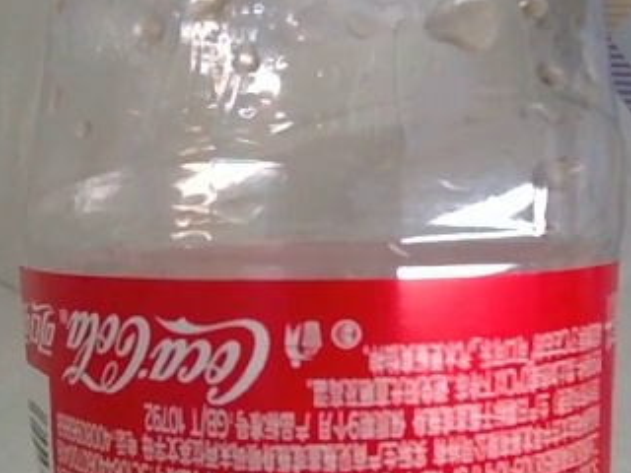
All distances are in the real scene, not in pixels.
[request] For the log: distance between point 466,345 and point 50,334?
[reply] 1.4in.
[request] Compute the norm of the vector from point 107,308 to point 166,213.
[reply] 0.4in.
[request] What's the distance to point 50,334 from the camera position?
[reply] 2.6in.
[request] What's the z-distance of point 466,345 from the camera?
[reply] 2.3in.
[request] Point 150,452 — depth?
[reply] 2.3in.
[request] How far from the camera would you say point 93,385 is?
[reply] 2.4in.
